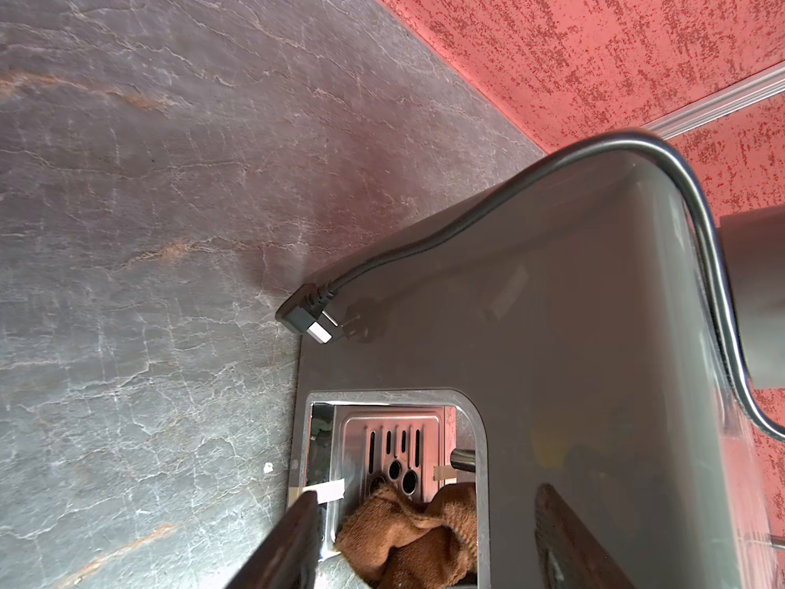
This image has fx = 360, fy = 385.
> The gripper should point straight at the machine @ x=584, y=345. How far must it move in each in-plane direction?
The gripper is lined up with the machine @ x=584, y=345 once it moves 0.058 m right and 0.015 m up.
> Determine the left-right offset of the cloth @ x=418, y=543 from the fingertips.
The left/right gap between the gripper fingers and the cloth @ x=418, y=543 measures 0.007 m left.
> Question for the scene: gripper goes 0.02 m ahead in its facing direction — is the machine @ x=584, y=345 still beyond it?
yes
